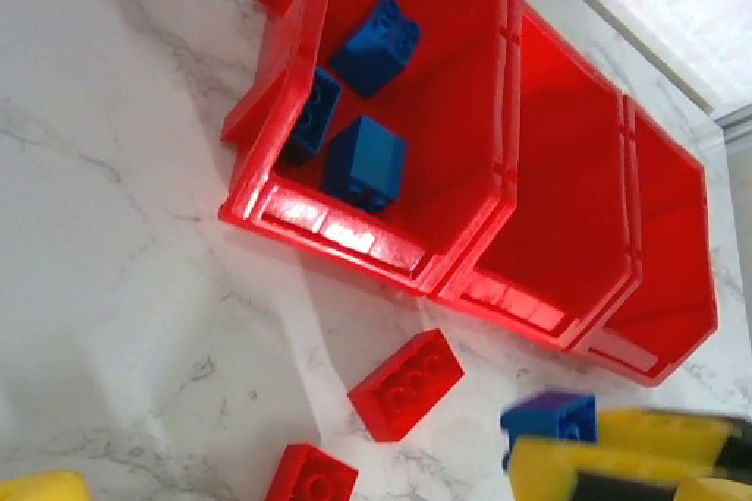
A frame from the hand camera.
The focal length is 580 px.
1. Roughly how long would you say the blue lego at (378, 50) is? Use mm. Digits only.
48
